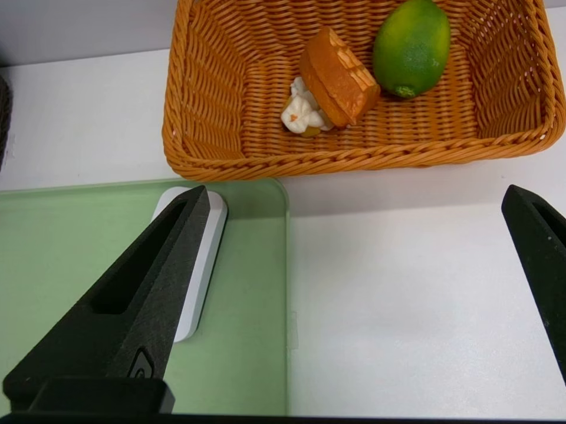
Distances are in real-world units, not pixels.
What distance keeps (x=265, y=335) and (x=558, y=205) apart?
0.279 metres

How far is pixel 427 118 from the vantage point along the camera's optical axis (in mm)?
344

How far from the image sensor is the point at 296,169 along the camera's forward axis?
273mm

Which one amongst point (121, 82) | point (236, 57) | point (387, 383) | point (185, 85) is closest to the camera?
point (387, 383)

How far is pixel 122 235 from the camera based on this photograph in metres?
0.385

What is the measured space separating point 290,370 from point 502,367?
0.168 meters

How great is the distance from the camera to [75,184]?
41.6cm

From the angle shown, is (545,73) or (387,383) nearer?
(545,73)

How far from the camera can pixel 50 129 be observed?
1.458 ft

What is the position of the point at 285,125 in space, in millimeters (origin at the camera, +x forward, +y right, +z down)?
(368, 3, -82)

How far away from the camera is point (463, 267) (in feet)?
1.021

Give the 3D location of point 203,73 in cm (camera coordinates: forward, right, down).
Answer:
(34.7, -7.0, -12.2)

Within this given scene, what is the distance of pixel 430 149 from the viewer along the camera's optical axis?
0.837 ft

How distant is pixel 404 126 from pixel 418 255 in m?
0.120

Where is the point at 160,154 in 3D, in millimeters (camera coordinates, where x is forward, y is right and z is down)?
(407, -124, -59)

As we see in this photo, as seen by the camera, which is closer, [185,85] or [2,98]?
[185,85]

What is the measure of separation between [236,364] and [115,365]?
0.278 metres

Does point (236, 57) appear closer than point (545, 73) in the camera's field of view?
No

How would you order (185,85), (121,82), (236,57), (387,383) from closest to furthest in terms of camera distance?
(387,383) → (185,85) → (236,57) → (121,82)

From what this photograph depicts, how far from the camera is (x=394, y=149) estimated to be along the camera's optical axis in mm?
259

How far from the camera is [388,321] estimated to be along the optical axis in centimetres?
31.1

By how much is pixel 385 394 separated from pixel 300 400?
0.224 feet

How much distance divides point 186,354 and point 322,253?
0.146 m
